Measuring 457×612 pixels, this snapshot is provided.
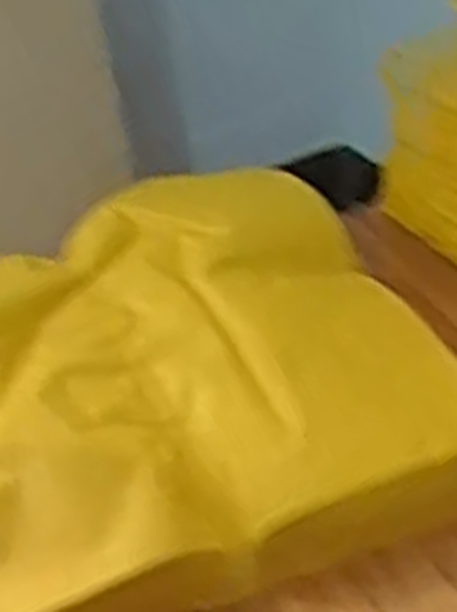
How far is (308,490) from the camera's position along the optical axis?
0.49 meters

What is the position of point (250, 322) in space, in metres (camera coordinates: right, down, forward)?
(0.010, 0.008, 0.560)

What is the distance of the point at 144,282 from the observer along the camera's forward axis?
59.2 cm

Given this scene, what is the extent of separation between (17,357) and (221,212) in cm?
14.5

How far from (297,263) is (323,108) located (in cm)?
70.3

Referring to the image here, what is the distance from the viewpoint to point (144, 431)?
0.52 meters

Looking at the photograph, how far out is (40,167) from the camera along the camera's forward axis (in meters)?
1.12

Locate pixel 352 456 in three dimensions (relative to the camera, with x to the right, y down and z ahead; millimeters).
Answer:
(53, 65, 500)

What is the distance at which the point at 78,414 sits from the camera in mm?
522

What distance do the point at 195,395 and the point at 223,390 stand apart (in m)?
0.01

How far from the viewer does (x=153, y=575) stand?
47.3 cm

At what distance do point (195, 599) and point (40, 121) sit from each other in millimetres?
673

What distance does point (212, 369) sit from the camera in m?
0.55

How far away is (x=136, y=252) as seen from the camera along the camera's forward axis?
616 mm

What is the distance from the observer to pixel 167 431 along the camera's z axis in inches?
20.36

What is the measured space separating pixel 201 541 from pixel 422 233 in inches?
10.20

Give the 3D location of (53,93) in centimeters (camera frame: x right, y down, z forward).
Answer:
(-15.8, -19.2, 104.6)
